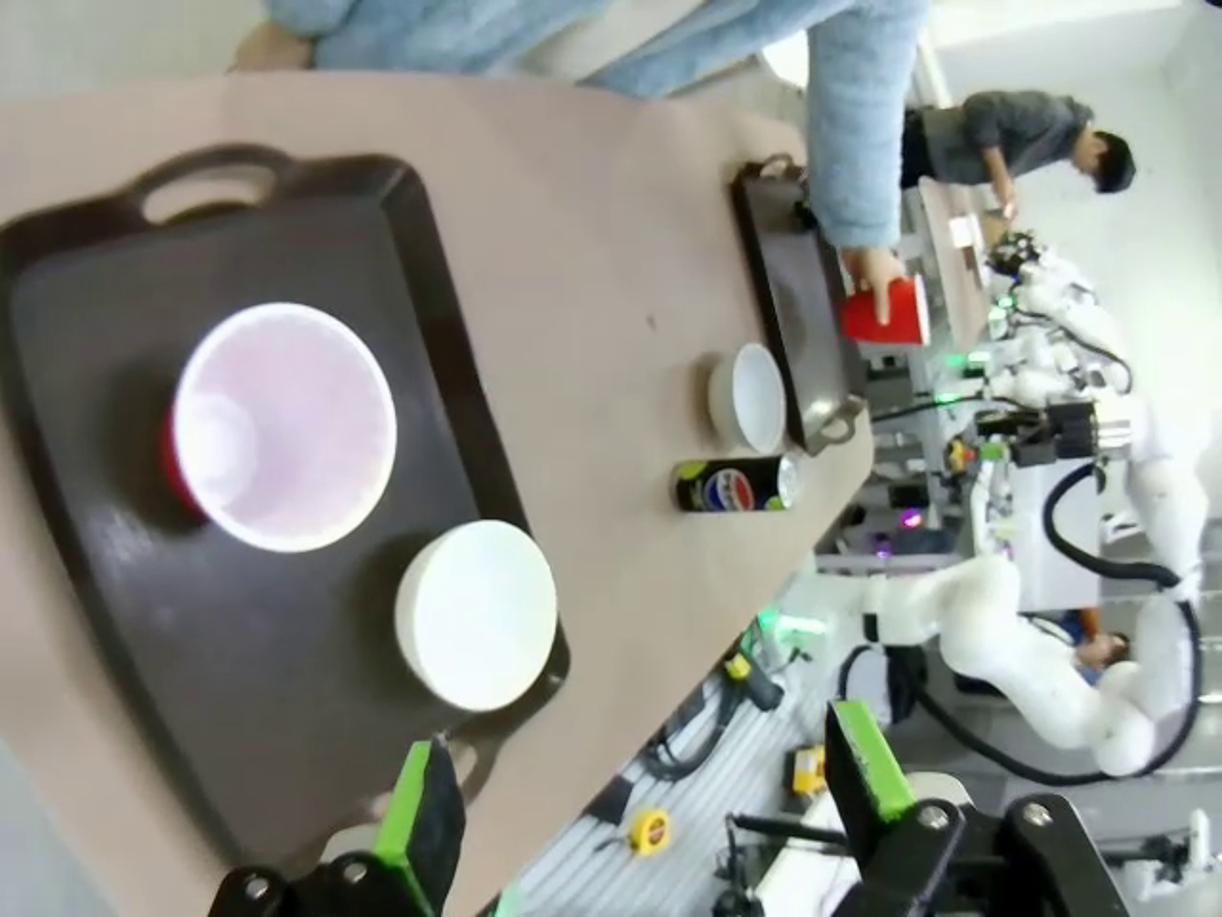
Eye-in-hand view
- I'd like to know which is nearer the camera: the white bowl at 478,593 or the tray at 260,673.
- The tray.
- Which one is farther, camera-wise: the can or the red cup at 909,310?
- The red cup.
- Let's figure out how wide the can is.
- 4.8 cm.
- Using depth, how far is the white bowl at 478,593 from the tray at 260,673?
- 13.5 cm.
